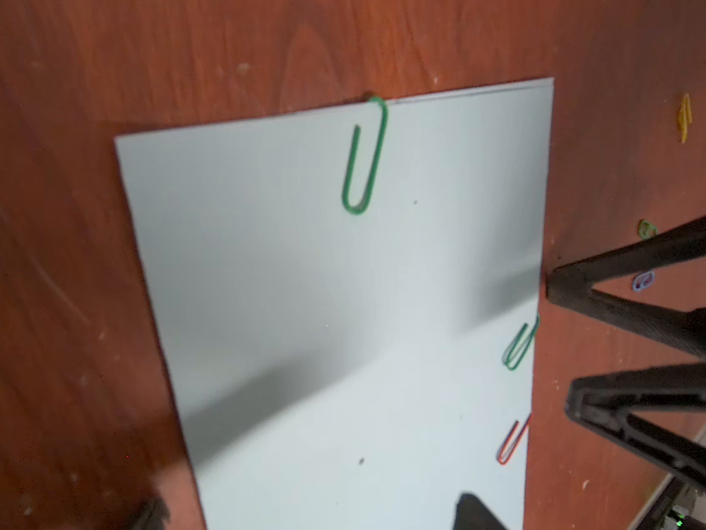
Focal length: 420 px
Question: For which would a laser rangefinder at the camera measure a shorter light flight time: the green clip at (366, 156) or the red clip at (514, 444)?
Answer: The green clip.

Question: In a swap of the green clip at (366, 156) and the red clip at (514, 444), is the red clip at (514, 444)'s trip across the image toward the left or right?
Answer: Left.

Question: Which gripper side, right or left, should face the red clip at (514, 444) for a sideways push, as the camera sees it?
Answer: Right.

